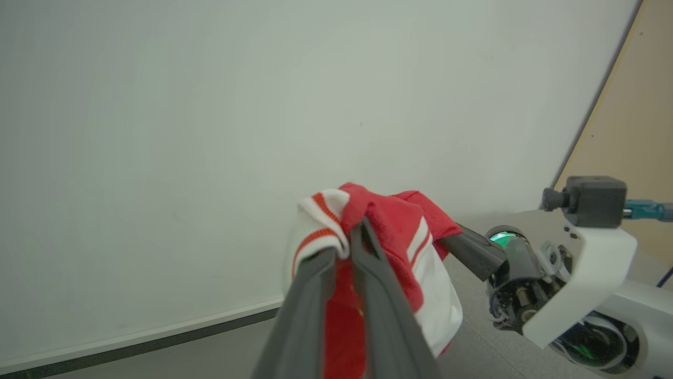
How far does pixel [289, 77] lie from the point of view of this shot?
0.518 metres
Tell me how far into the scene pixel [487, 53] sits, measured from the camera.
0.762 metres
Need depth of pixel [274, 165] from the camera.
0.580 metres
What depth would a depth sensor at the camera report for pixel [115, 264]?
0.494 metres
